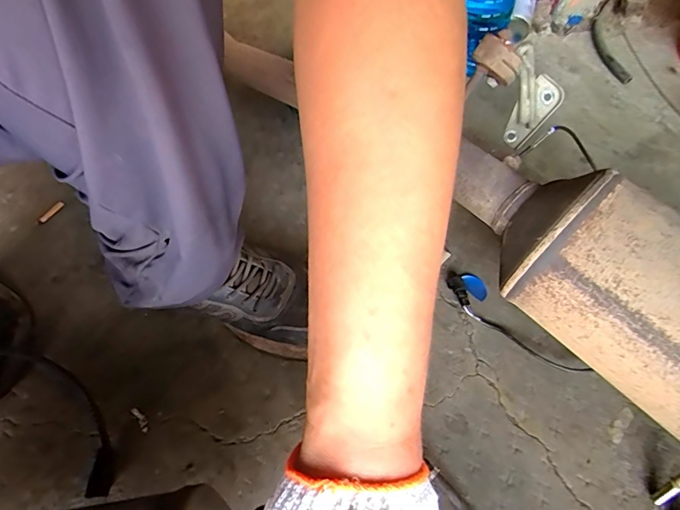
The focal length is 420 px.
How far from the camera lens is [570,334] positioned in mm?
358

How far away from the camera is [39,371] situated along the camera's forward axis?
47.7 cm

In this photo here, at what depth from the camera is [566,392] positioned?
1.434 feet

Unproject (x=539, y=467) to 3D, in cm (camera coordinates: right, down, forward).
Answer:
(18.7, 19.8, 40.1)

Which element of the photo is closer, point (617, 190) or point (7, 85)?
point (7, 85)

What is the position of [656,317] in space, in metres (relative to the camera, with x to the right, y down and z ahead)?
(0.232, 0.046, 0.310)

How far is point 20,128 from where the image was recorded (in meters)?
0.217

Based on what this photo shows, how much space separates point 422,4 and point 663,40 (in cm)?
84.8

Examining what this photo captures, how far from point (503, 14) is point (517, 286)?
20.03 inches

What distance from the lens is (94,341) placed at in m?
0.496

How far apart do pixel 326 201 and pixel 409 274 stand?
0.164 ft

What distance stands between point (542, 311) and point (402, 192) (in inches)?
10.17

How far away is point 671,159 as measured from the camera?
0.621m

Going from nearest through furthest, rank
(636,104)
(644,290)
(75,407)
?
(644,290) → (75,407) → (636,104)

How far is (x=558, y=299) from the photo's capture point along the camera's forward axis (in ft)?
1.143

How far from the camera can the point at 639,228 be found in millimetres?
318

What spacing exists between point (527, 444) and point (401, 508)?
12.50 inches

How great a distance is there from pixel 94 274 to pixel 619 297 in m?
0.576

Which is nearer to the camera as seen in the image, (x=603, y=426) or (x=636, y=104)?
(x=603, y=426)

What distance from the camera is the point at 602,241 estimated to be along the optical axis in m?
0.323

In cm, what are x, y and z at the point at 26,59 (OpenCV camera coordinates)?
(-12.1, -7.6, 16.3)

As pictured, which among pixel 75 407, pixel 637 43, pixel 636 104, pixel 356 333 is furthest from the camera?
pixel 637 43

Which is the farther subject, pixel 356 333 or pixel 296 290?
pixel 296 290
